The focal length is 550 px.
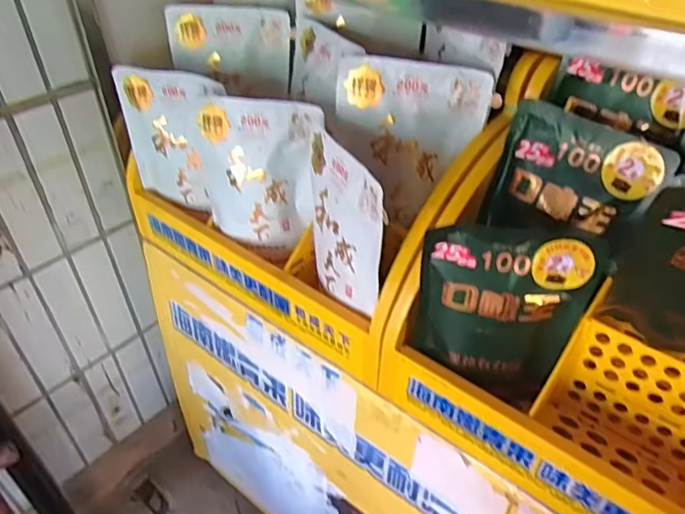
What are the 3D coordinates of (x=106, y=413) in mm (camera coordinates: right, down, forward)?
(-514, 342, 1208)

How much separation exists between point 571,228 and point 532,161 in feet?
0.271

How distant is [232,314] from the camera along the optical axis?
866 mm

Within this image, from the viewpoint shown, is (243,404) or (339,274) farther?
(243,404)

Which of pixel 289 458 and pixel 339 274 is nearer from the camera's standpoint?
pixel 339 274

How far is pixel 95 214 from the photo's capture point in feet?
3.331

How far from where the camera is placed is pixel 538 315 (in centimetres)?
54.0

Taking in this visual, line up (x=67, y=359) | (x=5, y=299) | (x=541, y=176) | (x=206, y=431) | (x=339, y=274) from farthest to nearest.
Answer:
1. (x=206, y=431)
2. (x=67, y=359)
3. (x=5, y=299)
4. (x=339, y=274)
5. (x=541, y=176)

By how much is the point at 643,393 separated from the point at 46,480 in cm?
112.7

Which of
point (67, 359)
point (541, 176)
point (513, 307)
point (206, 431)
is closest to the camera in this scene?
point (513, 307)

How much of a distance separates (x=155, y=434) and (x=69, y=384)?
0.315 m

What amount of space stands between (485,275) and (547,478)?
0.214m

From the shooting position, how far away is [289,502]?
42.33 inches

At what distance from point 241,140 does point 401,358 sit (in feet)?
1.124

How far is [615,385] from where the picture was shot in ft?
1.883

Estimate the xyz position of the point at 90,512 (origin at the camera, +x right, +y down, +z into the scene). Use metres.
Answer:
(-0.571, 0.579, 1.253)

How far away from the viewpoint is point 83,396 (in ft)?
3.763

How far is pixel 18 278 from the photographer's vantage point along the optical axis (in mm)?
955

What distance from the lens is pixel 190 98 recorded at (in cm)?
77.7

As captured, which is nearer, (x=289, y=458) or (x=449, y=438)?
(x=449, y=438)

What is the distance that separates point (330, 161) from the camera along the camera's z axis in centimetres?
61.6

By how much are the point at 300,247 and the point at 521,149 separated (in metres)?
0.307

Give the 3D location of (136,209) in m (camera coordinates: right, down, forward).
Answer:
(-0.344, -0.079, 0.923)
